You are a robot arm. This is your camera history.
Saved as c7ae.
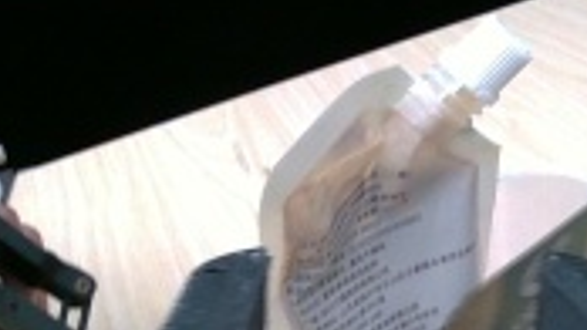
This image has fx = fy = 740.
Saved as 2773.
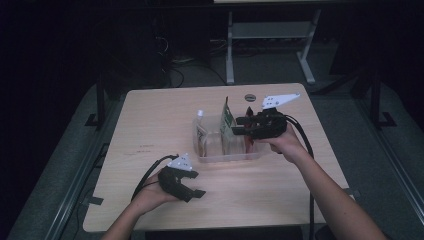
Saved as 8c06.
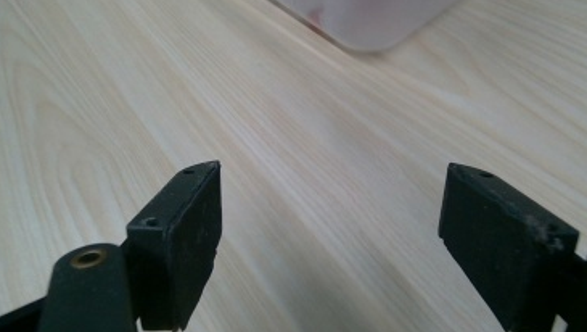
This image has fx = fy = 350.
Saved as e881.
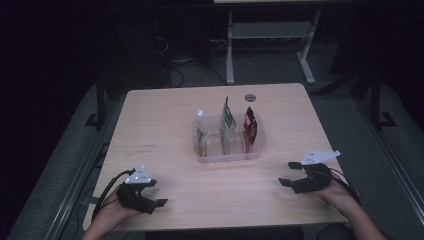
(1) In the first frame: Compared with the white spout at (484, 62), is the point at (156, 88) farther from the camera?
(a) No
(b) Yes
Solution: (b)
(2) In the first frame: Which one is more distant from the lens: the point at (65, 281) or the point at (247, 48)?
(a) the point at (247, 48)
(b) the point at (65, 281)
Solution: (a)
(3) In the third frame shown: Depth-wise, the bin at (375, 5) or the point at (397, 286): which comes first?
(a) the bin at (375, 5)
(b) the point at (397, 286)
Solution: (b)
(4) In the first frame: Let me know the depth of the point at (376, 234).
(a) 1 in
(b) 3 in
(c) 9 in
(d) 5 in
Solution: (c)
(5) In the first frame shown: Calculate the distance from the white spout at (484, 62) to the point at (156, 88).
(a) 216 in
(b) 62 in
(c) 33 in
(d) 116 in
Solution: (c)
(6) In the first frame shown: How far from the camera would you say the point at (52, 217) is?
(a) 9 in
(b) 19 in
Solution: (b)
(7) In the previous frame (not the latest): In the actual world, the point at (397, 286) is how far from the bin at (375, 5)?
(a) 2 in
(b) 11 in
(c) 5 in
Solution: (c)
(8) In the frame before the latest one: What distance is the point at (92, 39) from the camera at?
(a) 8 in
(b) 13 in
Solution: (a)
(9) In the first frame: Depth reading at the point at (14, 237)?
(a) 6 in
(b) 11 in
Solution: (b)
